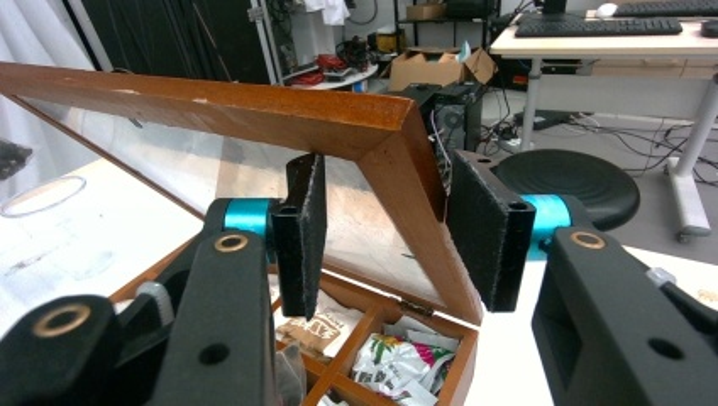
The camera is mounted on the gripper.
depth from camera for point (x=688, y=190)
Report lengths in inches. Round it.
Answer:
52 in.
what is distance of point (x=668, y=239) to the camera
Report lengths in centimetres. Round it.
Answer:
124 cm.
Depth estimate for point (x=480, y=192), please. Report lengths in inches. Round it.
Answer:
4 in.
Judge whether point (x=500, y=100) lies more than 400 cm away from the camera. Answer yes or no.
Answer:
No.
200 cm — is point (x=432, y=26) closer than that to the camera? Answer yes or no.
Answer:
No.
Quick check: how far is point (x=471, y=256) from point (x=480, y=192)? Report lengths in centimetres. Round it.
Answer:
2 cm.
